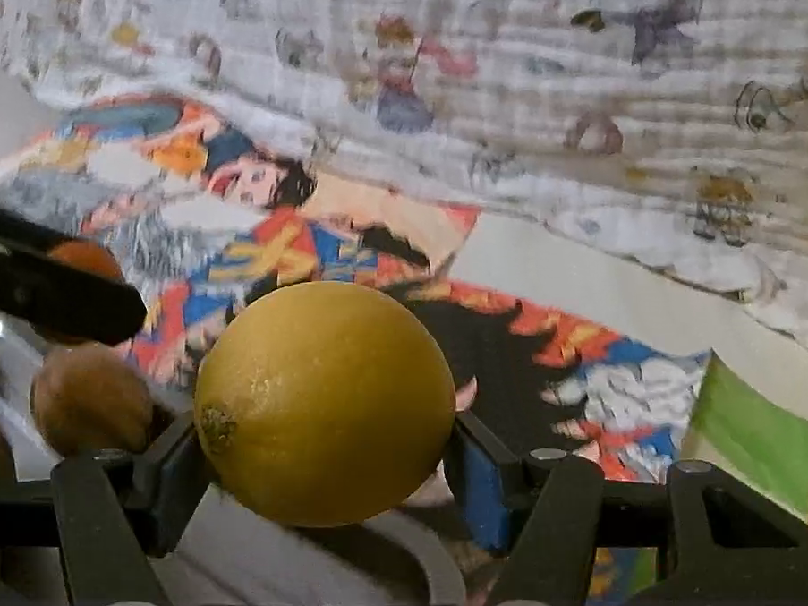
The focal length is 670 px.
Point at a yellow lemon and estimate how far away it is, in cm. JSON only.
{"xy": [323, 405], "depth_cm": 11.6}
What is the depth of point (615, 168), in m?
0.370
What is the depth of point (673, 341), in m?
0.310
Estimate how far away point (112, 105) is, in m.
0.572
